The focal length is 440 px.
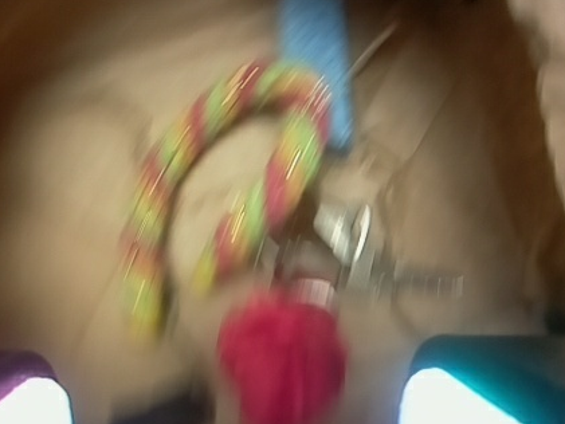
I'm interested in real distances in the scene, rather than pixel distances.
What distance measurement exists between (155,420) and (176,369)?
0.084ft

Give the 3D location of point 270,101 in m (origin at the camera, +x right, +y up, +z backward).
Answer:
(-0.005, 0.049, -0.197)

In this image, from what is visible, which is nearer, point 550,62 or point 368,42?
point 550,62

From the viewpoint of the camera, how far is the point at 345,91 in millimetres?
197

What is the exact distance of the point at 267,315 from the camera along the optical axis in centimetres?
17.6

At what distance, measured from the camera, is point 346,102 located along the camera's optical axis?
0.649 ft

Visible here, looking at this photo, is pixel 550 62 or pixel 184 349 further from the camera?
pixel 184 349

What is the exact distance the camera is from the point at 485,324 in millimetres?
196

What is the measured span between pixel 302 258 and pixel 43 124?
5.38 inches

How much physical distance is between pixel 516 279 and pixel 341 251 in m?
0.075

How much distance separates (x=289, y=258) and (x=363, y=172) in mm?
50

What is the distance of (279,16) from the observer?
0.200 meters

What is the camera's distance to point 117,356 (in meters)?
0.193

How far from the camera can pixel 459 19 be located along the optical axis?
195 millimetres

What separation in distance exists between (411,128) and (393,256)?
0.186ft

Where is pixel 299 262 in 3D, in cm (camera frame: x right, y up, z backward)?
(0.8, -2.2, -19.7)

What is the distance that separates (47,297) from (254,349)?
0.102 metres

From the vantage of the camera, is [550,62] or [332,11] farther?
[332,11]

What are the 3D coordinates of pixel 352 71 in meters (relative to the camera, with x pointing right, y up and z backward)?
(0.031, 0.062, -0.200)

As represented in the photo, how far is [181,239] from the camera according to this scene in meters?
0.198

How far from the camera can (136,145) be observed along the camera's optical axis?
0.199 m
